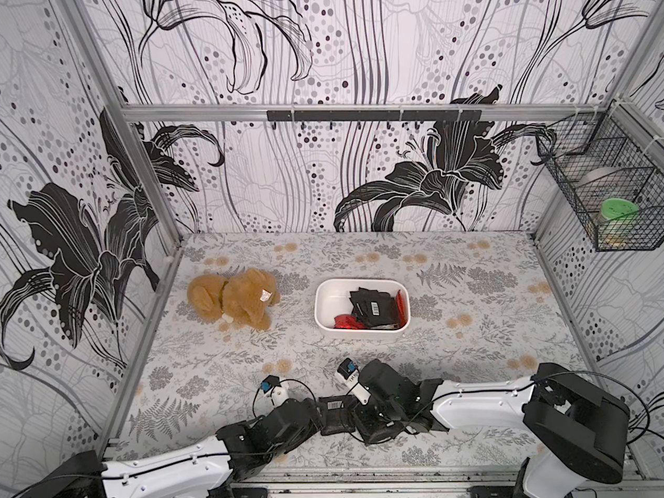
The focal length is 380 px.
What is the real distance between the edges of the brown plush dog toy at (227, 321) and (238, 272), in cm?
13.3
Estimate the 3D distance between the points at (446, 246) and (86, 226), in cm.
97.1
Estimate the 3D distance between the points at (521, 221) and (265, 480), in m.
1.053
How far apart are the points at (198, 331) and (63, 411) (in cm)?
33.0
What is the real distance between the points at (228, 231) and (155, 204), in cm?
22.9
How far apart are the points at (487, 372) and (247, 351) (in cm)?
60.1
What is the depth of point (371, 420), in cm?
77.9
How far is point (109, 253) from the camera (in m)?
0.915
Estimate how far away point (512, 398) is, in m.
0.509
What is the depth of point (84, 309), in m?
0.840
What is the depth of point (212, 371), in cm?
94.7
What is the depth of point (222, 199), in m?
1.165
